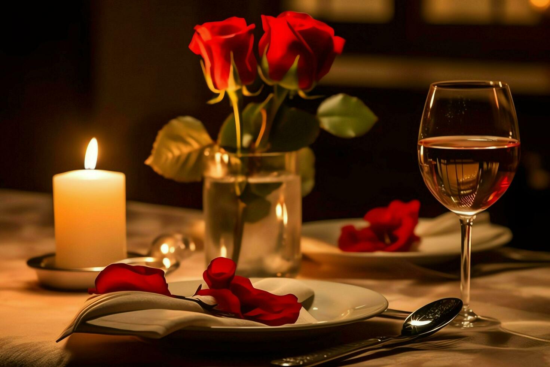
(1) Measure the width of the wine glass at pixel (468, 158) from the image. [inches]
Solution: 3.3 inches
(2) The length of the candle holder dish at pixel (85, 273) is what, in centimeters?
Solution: 13.6 centimeters
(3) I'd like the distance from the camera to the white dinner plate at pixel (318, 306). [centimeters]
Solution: 92.4 centimeters
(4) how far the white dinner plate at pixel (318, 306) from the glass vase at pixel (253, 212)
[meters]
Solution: 0.167 meters
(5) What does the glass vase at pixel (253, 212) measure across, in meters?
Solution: 0.098 meters
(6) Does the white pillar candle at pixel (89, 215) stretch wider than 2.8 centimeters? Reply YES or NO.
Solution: YES
